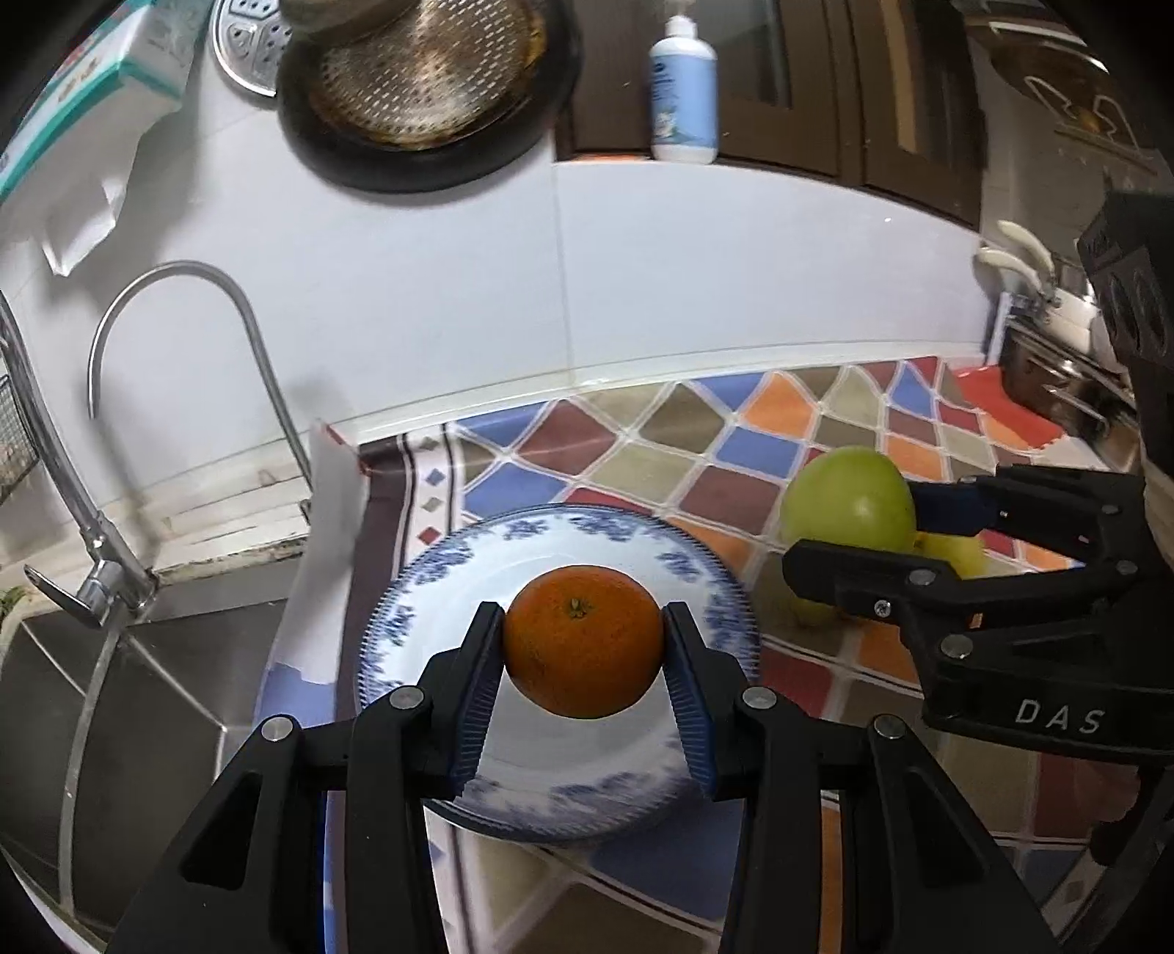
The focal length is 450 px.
Operator: If this photo were printed on thin paper and viewed through the back against a light, would the orange at (580,637) appear to the right or left of the curved faucet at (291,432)?
A. left B. right
Robot: A
Operator: If this were one lens of a stereo pair, which would show the larger disparity between left and right images: the orange at (580,637) or the curved faucet?
A. the curved faucet B. the orange
Robot: B
Operator: Which direction, left or right as seen in the image, should the curved faucet be nudged to get it closer to the orange at (580,637)?
A. right B. left
Robot: A
Operator: Zoomed in at the top of this image and scrolling down, which of the curved faucet or the orange at (580,637) comes into view first?
A. the curved faucet B. the orange
Robot: A
Operator: Would an on-camera flash light the curved faucet more strongly than the orange at (580,637)?
A. no B. yes
Robot: A
